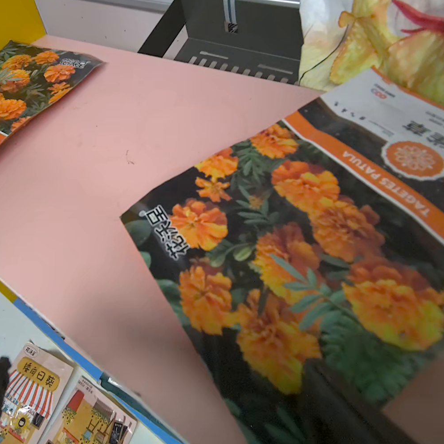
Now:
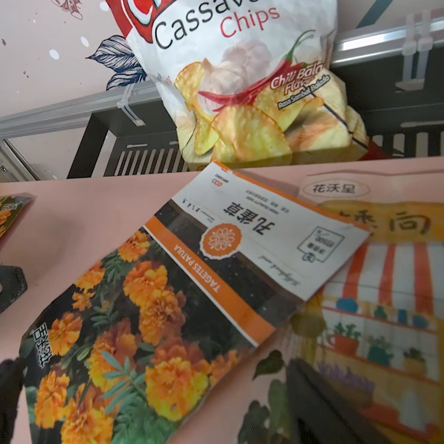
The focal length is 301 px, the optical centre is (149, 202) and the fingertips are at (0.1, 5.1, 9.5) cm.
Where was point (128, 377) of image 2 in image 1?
[319, 292]
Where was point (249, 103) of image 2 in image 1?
out of view
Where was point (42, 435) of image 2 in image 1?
[209, 342]
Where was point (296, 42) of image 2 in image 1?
out of view
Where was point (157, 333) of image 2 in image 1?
[345, 248]
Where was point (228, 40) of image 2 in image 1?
out of view
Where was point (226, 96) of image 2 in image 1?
[431, 18]
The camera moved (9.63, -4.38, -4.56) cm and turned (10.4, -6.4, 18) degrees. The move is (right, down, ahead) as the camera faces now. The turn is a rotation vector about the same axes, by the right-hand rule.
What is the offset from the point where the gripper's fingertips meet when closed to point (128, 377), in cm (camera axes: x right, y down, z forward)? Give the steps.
Same point in image 1: (319, 292)
Lens distortion: small
With the camera's turn undone = (319, 292) rotated by (-10.4, 6.4, -18) degrees = (411, 292)
Parallax in x = 411 - 128 = 283 px
Pixels from centre = 411 - 149 = 262 px
Depth = (focal length · move right - pixels from centre · move ahead) / parallax = (301 · 9.63 - 262 · (-4.56)) / 283 = (2898.63 - (-1194.72)) / 283 = 4093.35 / 283 = 14.5 cm
Right of the camera ≈ -1.0 cm
Down from the camera ≈ 7.9 cm
Offset = (right, down, depth) - fingertips = (-1.0, 7.9, 14.5) - (0.1, 5.1, 9.5) = (-1.1, 2.8, 5.0) cm
Between the fingers? no
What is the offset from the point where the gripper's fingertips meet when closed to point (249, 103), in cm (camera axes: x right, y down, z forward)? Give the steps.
Same point in image 1: out of view, so can't triangulate
Estimated depth ≈ 22.2 cm
Right of the camera ≈ 7.3 cm
Down from the camera ≈ -6.8 cm
Offset = (right, down, depth) - fingertips = (7.3, -6.8, 22.2) - (0.1, 5.1, 9.5) = (7.2, -11.9, 12.7) cm
Between the fingers? no
